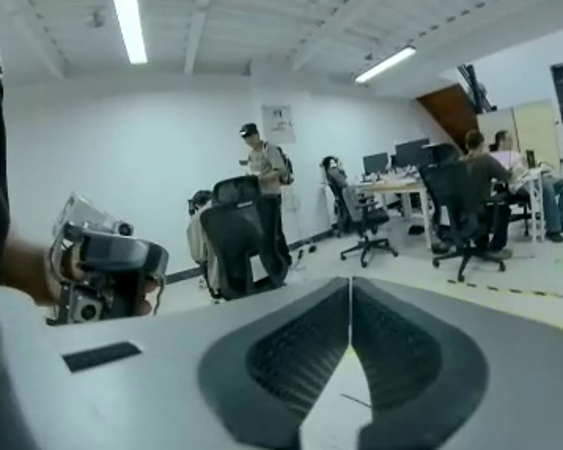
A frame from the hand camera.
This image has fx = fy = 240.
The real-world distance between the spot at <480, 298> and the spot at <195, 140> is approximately 3.53 m.
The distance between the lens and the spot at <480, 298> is 1.26 m.
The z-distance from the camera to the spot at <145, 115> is 2.85 m.
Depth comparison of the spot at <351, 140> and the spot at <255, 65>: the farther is the spot at <351, 140>.
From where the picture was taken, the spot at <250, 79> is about 3.26 m away.
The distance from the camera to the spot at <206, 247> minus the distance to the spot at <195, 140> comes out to -1.50 m.
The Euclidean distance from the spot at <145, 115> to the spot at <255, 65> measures 1.74 m.
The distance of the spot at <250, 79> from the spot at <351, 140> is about 2.07 m.
